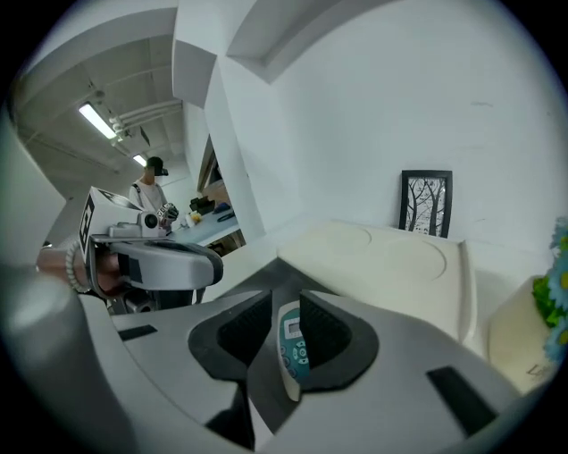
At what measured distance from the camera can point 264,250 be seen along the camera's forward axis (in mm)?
399

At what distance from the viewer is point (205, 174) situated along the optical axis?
7.918ft

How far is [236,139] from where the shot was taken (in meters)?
0.401

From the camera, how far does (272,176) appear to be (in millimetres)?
491

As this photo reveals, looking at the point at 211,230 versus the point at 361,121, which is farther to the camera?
the point at 211,230

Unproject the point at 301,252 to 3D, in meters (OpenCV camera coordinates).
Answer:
(0.027, 0.039, 0.203)

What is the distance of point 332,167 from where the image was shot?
393 mm

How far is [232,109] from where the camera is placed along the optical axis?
1.177 feet

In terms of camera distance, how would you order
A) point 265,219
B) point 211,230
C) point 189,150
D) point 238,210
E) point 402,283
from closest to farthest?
point 402,283 < point 265,219 < point 238,210 < point 211,230 < point 189,150

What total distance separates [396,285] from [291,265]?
0.438 feet

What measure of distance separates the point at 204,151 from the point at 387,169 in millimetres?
1567

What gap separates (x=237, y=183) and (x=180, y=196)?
5104 millimetres

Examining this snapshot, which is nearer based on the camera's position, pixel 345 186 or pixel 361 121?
pixel 361 121

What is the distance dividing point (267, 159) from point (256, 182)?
3.87 inches

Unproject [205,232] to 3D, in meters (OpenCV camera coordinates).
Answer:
(-0.536, 0.041, 0.853)

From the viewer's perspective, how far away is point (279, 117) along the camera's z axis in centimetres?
44.7

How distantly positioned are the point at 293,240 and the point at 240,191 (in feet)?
1.422

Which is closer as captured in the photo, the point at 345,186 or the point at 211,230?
the point at 345,186

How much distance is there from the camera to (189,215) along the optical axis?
1182mm

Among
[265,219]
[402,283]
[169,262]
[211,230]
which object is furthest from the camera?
[211,230]

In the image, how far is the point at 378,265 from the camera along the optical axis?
137 millimetres

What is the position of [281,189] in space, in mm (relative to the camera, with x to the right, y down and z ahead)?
(-9, -150, 522)

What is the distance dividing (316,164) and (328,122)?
142 mm
